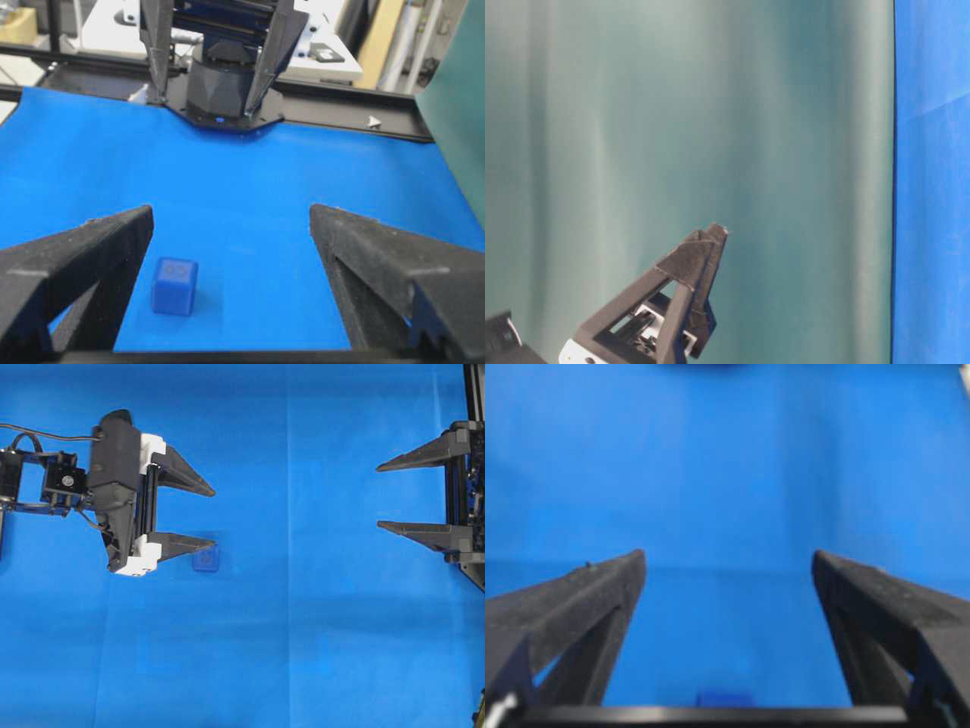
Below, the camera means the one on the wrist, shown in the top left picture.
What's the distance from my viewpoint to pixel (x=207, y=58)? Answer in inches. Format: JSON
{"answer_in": 29.9}
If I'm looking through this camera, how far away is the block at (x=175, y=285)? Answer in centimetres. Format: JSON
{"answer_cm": 44.6}
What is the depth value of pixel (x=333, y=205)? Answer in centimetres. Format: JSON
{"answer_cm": 65.2}
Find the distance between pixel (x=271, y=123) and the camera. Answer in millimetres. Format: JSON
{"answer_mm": 782}
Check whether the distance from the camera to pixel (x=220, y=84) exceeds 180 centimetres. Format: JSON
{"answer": false}
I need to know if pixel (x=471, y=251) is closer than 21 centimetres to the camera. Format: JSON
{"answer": true}
